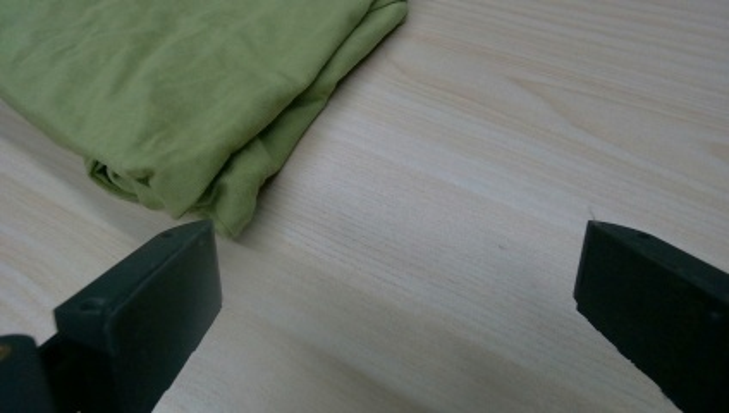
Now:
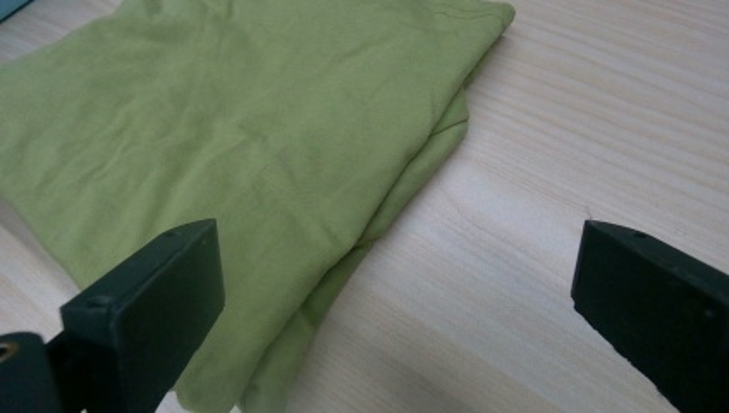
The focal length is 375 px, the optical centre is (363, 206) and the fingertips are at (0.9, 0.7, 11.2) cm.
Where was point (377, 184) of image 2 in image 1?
[326, 39]
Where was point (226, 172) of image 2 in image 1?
[190, 48]
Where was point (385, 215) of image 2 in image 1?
[337, 68]
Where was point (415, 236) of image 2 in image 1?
[366, 95]
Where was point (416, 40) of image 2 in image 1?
out of view
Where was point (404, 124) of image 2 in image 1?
out of view
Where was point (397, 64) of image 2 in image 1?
out of view
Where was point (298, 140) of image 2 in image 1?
[255, 22]
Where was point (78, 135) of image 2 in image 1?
[49, 25]
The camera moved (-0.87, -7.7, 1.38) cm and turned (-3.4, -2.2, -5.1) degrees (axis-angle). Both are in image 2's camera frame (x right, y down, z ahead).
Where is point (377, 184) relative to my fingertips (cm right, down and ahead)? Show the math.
Same point in image 1: (326, 39)
Lens distortion: small
Without the rotation = (326, 39) rotated by (3.4, 2.2, 5.1) degrees = (356, 10)
Disparity in y = 10 - 184 = -174 px
Pixels from centre = 10 - 206 = -196 px
Depth = (focal length * move down - pixels from centre * move ahead) / disparity = (375 * (-7.7) - (-196) * 1.38) / (-174) = (-2887.5 - (-270.48)) / (-174) = -2617.02 / (-174) = 15.0 cm
Right of the camera = (x - centre x) * depth / focal length = (377 - 363) * 15.0 / 375 = 0.6 cm
Down from the camera = (y - centre y) * depth / focal length = (184 - 206) * 15.0 / 375 = -0.9 cm
From the fingertips = (right, down, depth) - fingertips = (0.6, -0.9, 15.0) - (0.9, 0.7, 11.2) = (-0.3, -1.6, 3.8) cm
Is that point where the fingertips would close? no
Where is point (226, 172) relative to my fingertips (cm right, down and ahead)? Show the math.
Same point in image 1: (190, 48)
Lens distortion: small
Without the rotation = (190, 48) rotated by (3.4, 2.2, 5.1) degrees = (218, 9)
Disparity in y = 9 - 172 = -163 px
Pixels from centre = 9 - 206 = -197 px
Depth = (focal length * move down - pixels from centre * move ahead) / disparity = (375 * (-7.7) - (-197) * 1.38) / (-163) = (-2887.5 - (-271.86)) / (-163) = -2615.64 / (-163) = 16.0 cm
Right of the camera = (x - centre x) * depth / focal length = (226 - 363) * 16.0 / 375 = -5.8 cm
Down from the camera = (y - centre y) * depth / focal length = (172 - 206) * 16.0 / 375 = -1.5 cm
From the fingertips = (right, down, depth) - fingertips = (-5.8, -1.5, 16.0) - (0.9, 0.7, 11.2) = (-6.7, -2.2, 4.8) cm
Is that point where the fingertips would close? no
